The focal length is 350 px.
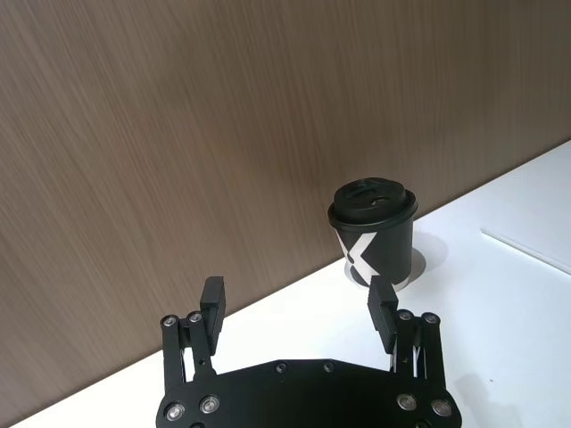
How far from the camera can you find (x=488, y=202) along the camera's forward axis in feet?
1.611

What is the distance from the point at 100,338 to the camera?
36.7 centimetres

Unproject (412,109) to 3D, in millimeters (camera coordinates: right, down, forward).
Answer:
(163, -136, 446)

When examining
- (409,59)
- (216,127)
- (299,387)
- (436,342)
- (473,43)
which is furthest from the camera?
(473,43)

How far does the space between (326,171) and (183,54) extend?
0.200 meters

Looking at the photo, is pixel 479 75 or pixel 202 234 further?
pixel 479 75

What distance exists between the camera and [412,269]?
0.408 meters

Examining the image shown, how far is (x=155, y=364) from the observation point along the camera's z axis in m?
0.385

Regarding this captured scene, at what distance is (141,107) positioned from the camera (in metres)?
0.318

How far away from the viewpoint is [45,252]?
1.050 feet

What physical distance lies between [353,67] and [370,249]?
0.678ft

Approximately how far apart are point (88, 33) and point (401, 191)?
0.311m

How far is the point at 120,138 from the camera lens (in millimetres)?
319

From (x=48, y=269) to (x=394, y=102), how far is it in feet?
1.374

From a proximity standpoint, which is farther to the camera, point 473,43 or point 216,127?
point 473,43

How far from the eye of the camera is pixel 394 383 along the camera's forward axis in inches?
4.75

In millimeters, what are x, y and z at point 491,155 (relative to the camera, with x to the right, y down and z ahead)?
(316, -92, 534)

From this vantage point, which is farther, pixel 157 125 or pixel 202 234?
pixel 202 234

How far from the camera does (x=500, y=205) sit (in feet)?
1.565

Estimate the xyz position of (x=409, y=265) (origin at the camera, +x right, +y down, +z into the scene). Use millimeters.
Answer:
(134, 53, 378)

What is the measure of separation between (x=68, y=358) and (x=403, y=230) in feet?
1.202

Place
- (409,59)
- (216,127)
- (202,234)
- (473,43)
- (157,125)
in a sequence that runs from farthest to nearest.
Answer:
(473,43) → (409,59) → (202,234) → (216,127) → (157,125)

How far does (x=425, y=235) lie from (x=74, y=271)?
409 mm
